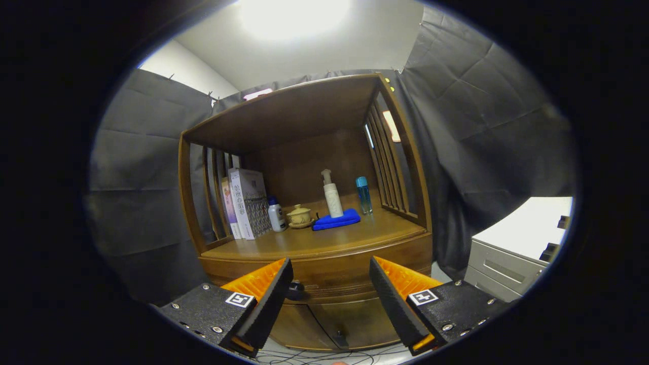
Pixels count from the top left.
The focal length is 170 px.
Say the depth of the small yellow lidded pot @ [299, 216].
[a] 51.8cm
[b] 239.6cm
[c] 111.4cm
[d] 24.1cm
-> [a]
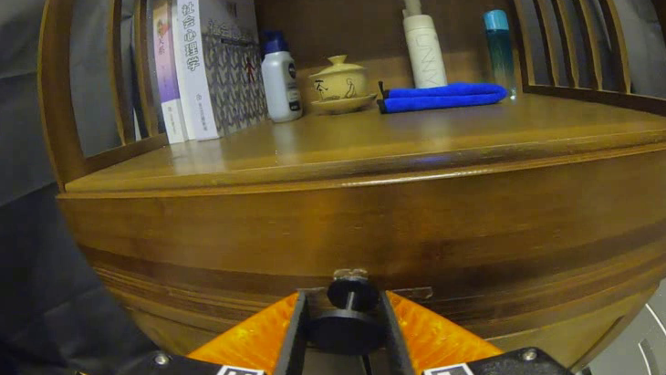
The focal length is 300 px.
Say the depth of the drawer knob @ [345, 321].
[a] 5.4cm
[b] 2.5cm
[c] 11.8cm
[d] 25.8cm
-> [c]
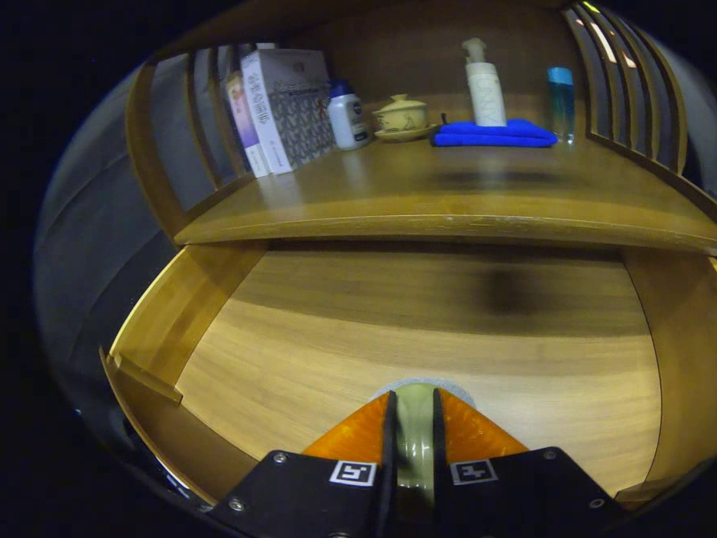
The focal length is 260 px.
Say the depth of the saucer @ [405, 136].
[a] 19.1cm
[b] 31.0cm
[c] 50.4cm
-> [b]
